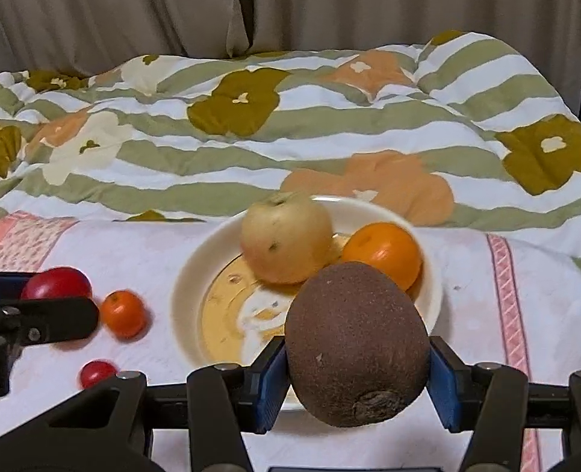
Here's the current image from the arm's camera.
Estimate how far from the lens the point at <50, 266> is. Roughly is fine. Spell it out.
forty-three centimetres
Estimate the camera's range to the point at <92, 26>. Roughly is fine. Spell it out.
one hundred forty-three centimetres
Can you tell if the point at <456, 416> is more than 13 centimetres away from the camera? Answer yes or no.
no
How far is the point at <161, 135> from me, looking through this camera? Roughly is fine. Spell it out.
one hundred centimetres
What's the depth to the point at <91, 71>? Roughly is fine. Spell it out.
one hundred fifty-four centimetres
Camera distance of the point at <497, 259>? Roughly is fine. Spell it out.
thirty-four centimetres
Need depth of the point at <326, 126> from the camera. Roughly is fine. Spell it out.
eighty-six centimetres
